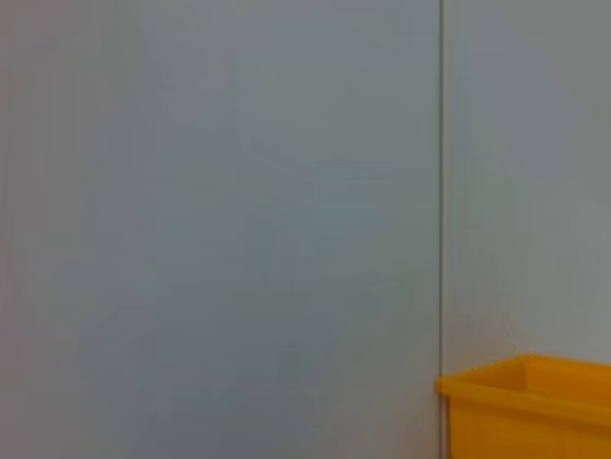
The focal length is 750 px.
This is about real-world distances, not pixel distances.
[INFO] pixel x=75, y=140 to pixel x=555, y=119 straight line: 494 mm.
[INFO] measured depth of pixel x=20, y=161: 335 mm.
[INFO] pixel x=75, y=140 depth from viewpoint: 354 mm.
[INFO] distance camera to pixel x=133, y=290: 378 mm.
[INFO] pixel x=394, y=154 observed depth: 529 mm.
